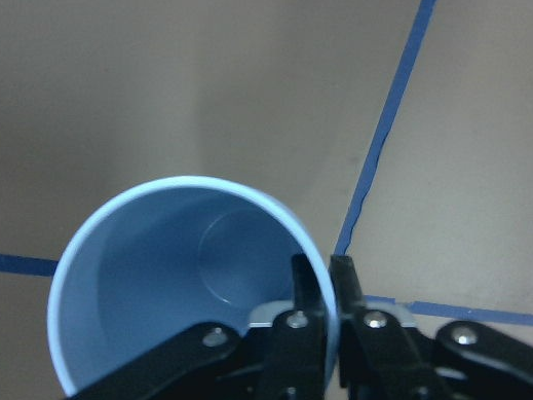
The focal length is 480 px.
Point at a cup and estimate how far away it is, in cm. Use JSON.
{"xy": [179, 253], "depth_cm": 21.1}
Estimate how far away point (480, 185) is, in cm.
32.6
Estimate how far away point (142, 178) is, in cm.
25.1
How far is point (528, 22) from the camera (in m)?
0.299
